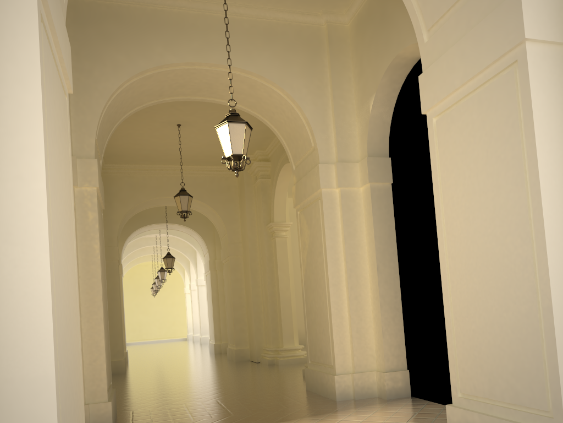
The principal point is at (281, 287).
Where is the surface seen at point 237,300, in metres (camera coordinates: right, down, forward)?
(-1.50, 0.41, 16.30)

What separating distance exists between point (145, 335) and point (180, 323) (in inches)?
122

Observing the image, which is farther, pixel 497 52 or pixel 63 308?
pixel 497 52

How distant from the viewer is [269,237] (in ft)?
49.0

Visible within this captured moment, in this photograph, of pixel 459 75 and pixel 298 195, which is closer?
pixel 459 75

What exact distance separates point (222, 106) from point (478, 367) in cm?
928

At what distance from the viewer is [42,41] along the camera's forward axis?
2.99 m

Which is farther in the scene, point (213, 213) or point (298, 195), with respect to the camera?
point (213, 213)

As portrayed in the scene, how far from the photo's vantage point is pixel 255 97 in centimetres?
876

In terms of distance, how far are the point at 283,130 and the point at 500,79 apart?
5.46 metres

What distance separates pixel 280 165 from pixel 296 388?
692cm

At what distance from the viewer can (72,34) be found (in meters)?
7.21

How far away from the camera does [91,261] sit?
23.2 ft

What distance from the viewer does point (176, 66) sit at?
7.74m

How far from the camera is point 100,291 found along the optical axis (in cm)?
707

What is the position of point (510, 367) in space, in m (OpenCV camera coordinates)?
(2.03, 0.70, 4.26)

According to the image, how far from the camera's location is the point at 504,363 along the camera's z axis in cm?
433

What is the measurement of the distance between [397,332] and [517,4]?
5.08m

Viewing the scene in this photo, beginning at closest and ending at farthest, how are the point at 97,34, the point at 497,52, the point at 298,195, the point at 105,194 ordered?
the point at 497,52, the point at 97,34, the point at 298,195, the point at 105,194

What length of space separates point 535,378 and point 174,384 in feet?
29.6

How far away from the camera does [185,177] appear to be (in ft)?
52.8

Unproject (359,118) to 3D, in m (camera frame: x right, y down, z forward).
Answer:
(1.34, -2.91, 8.27)

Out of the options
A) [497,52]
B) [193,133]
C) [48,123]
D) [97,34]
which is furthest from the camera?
[193,133]
